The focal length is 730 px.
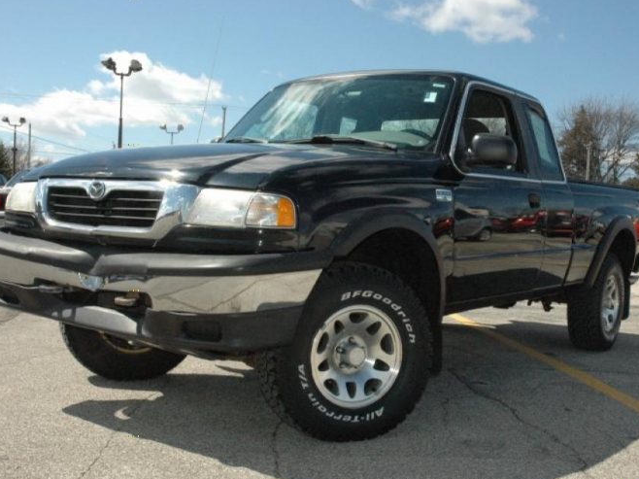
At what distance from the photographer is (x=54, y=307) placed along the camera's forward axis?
3362mm

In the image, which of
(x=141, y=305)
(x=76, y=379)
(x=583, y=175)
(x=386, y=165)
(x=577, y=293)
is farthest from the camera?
(x=583, y=175)

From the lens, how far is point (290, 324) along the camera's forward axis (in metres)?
3.11

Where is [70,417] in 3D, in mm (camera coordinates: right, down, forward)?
(-1282, 915, 3753)

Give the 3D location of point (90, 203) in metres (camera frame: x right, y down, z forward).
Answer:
(-1.07, -0.17, 3.40)

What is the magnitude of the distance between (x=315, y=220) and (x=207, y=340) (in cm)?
69

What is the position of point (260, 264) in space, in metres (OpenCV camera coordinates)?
(-0.24, 0.10, 2.97)

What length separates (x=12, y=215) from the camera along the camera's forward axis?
12.6 feet

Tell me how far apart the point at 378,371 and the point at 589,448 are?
3.60 feet

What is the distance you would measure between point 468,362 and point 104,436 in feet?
9.75

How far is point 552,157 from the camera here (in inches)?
219

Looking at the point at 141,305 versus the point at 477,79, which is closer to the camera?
the point at 141,305

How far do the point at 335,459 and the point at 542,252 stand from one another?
2.44 metres

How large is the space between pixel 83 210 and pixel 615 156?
7220cm

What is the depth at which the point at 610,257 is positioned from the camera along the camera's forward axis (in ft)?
20.5

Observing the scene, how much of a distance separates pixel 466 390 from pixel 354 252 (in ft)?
4.99

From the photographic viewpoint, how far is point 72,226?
3405 millimetres

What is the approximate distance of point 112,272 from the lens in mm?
3095

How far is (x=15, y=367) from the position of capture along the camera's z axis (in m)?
4.74

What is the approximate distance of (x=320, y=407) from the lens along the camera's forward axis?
331cm

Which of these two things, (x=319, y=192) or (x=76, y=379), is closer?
(x=319, y=192)

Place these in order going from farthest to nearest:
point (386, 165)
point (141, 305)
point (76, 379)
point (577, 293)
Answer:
point (577, 293) > point (76, 379) > point (386, 165) > point (141, 305)

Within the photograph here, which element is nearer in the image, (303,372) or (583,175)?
(303,372)
